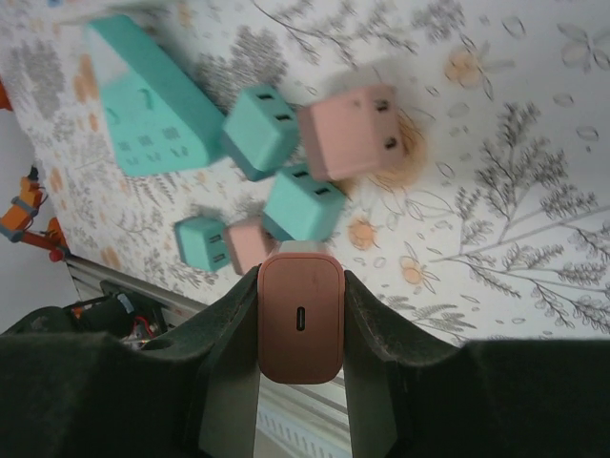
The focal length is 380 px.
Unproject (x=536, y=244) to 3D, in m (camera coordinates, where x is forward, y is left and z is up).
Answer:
(0.166, -0.102, -0.008)

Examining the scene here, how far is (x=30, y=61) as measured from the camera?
1.660ft

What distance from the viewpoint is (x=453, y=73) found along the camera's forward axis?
164 mm

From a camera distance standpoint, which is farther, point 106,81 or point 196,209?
point 196,209

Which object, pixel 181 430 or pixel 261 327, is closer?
pixel 181 430

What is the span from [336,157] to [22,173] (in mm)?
776

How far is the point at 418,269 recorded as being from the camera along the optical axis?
211 mm

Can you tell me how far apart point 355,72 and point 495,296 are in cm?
13.5

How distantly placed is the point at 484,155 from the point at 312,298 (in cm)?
10.8

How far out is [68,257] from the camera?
0.761 meters

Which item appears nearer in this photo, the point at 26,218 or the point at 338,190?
the point at 338,190

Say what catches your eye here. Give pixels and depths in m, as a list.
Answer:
- loose plugs (262, 129): 0.218 m
- pink plug (302, 320): 0.117 m

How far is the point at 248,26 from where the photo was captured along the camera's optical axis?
232 mm

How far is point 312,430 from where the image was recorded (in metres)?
0.348

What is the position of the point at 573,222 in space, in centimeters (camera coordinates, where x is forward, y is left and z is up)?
(15.3, -11.0, 0.2)

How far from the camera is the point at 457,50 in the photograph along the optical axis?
0.524 feet

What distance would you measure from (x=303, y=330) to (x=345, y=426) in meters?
0.238

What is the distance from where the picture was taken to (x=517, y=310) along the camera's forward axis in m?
0.182
